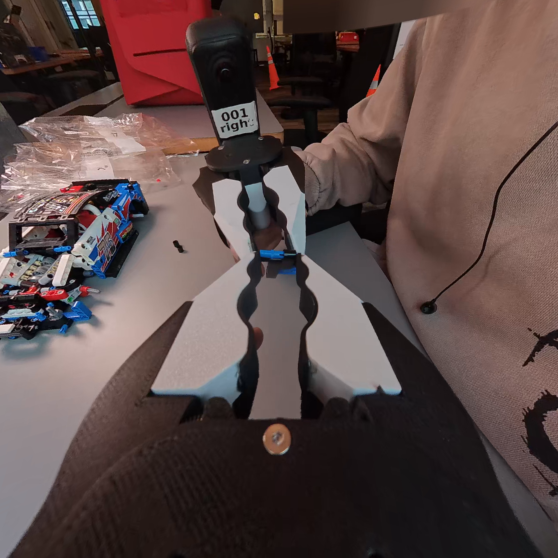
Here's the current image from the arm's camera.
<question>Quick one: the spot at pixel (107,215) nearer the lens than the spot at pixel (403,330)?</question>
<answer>no</answer>
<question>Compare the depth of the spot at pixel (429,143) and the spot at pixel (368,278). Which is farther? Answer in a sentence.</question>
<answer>I'd go with the spot at pixel (368,278).</answer>
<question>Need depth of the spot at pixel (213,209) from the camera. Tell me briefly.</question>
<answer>18 cm or so.</answer>
